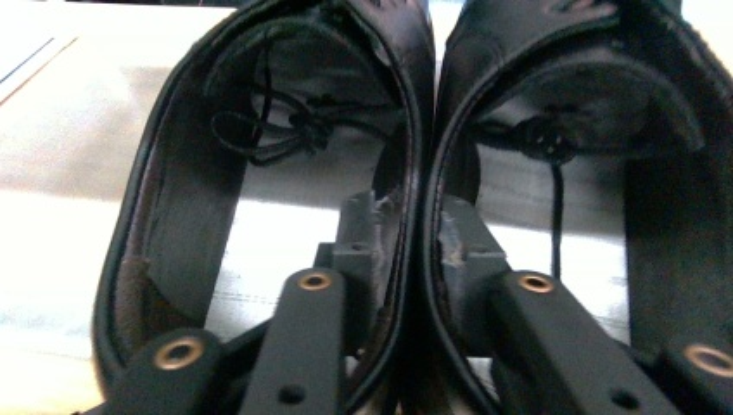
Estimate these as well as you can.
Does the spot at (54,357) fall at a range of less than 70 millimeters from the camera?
No

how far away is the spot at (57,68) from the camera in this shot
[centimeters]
Close to 30.4 centimeters.

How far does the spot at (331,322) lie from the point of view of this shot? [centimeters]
Depth: 6.2 centimeters.

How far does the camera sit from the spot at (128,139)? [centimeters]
It's about 25.2 centimeters away.

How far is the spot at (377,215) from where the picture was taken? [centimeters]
That's 9.4 centimeters.

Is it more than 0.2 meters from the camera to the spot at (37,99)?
Yes

